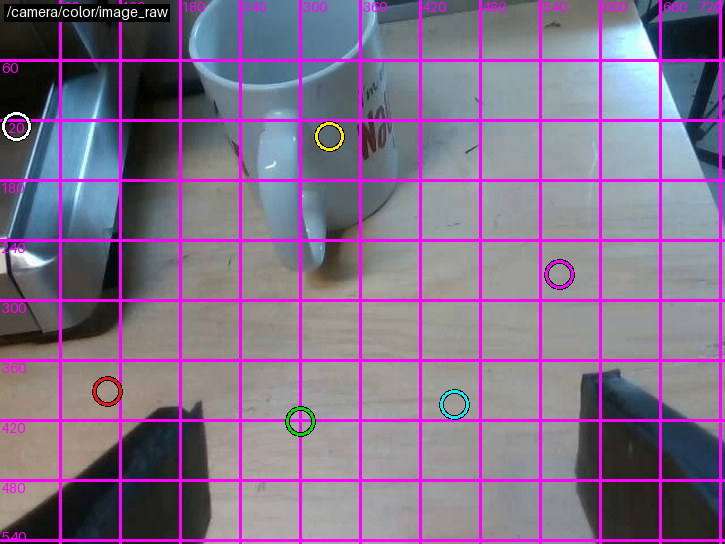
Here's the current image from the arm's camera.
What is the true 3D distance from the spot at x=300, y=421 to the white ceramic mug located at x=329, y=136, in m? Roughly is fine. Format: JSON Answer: {"answer_m": 0.12}
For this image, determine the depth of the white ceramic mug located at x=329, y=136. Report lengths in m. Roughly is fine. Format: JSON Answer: {"answer_m": 0.30}
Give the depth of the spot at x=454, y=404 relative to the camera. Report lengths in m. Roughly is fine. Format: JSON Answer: {"answer_m": 0.29}
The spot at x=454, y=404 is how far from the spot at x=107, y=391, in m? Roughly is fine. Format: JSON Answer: {"answer_m": 0.16}
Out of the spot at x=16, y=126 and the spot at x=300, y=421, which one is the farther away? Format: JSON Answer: {"answer": "spot at x=16, y=126"}
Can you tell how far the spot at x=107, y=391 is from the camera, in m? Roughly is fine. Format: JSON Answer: {"answer_m": 0.32}
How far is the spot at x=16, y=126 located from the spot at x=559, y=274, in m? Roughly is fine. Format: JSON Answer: {"answer_m": 0.27}
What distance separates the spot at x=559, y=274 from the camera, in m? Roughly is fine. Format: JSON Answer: {"answer_m": 0.32}
